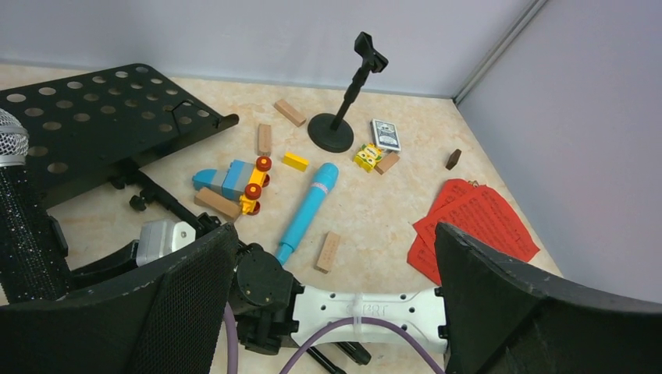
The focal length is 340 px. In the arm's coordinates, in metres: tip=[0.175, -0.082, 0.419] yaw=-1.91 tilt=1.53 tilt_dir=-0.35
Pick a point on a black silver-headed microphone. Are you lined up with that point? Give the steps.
Black silver-headed microphone: pixel (35, 274)
Going straight down, the gripper lands at: (231, 373)
Gap right in the image: about -0.172 m
Gap up in the image: about 0.023 m
Image right, in the arm's axes = (cos(yaw), sin(yaw)) = (cos(-1.91), sin(-1.91)) = (-0.333, -0.943)
Image up, in the arm's axes = (-sin(yaw), cos(yaw)) = (0.943, -0.333)
Move = gap right * image right + gap up * image up = -0.172 * (-0.333, -0.943) + 0.023 * (0.943, -0.333) = (0.079, 0.155) m
Goal = tip + move = (0.175, -0.082) + (0.079, 0.155) = (0.254, 0.073) m
Distance to move = sqrt(0.079^2 + 0.155^2) = 0.174 m
Lined up (within 0.02 m)? 0.174 >= 0.02, so no
